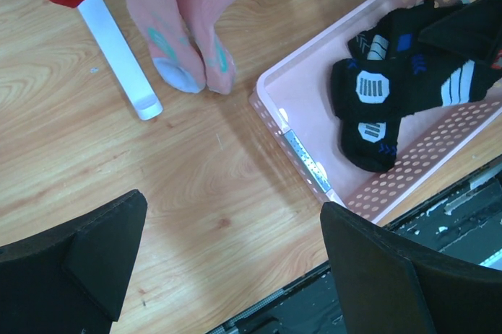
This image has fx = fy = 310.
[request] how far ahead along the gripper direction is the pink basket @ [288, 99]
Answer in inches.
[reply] Looks like 10.0 inches.
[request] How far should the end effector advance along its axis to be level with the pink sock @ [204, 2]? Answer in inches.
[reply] Approximately 5.8 inches.
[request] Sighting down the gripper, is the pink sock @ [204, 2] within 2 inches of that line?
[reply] yep
